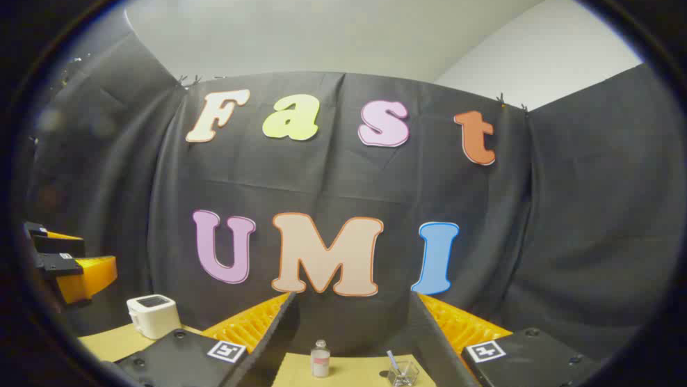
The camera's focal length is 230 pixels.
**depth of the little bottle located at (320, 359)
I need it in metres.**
0.495 m

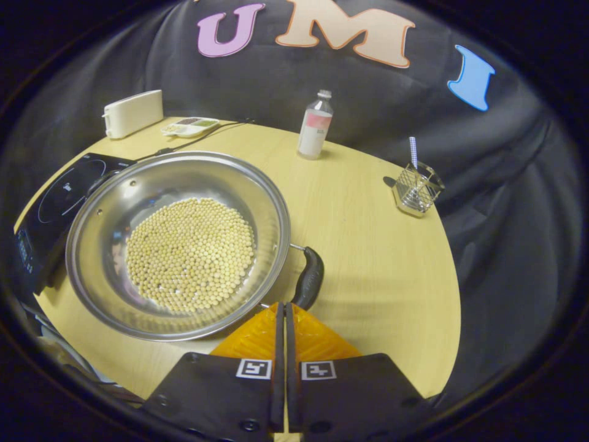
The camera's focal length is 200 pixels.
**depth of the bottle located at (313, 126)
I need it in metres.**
0.394 m

